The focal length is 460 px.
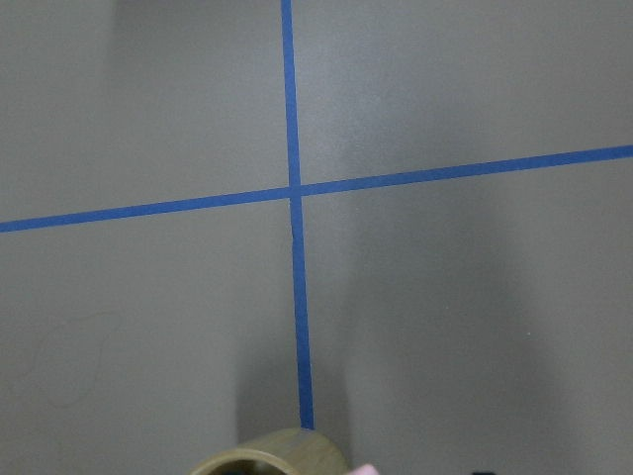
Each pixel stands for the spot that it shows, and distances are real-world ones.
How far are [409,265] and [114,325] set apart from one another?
24.7 cm

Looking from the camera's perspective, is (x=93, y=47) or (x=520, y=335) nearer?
(x=520, y=335)

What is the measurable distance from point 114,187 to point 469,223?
0.313m

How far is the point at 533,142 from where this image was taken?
0.369 meters

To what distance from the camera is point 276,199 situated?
1.280ft

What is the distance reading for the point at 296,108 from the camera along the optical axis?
41.3cm

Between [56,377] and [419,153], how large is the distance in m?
0.352

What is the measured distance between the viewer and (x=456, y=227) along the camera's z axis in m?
0.358

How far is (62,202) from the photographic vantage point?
16.68 inches

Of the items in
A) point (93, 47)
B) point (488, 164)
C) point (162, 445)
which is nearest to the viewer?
point (162, 445)

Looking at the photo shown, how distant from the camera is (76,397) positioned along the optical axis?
367 mm

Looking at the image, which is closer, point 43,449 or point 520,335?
point 520,335

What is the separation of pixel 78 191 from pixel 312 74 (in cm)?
24.2

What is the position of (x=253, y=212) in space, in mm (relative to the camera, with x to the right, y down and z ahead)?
(-55, -20, 390)

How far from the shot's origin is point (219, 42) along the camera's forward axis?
17.70 inches

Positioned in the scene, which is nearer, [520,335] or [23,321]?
[520,335]

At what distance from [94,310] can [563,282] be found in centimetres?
37.3

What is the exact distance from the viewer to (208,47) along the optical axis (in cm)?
45.0

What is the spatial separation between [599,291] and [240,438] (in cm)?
28.2

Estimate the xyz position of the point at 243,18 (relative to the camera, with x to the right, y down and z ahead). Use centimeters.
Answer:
(-7.3, -21.6, 45.3)

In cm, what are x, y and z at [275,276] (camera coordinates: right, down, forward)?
(-3.4, 3.3, 37.0)

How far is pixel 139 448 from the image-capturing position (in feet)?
1.139

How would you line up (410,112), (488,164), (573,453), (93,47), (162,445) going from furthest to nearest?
(93,47) → (410,112) → (488,164) → (162,445) → (573,453)
